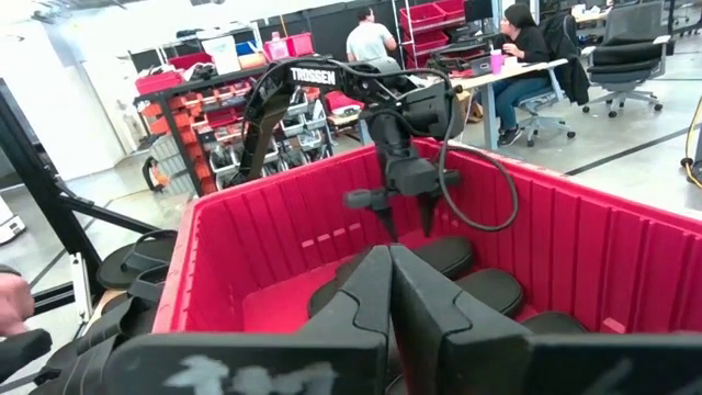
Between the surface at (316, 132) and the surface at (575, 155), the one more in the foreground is the surface at (316, 132).
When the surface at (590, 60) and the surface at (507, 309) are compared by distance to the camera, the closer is the surface at (507, 309).
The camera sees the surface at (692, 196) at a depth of 2.04 m.
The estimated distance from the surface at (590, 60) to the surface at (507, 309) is 4.07 m.
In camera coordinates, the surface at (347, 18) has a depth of 4.72 m.
